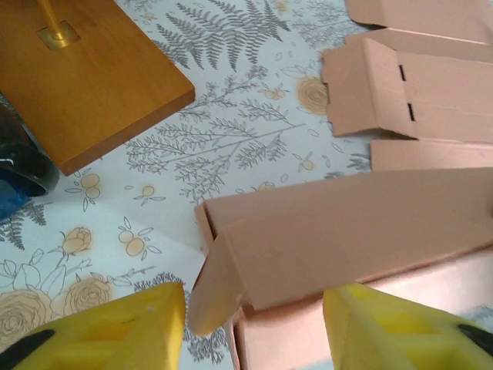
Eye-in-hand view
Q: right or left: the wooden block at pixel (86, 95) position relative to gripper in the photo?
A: left
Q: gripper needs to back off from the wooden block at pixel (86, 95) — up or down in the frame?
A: down
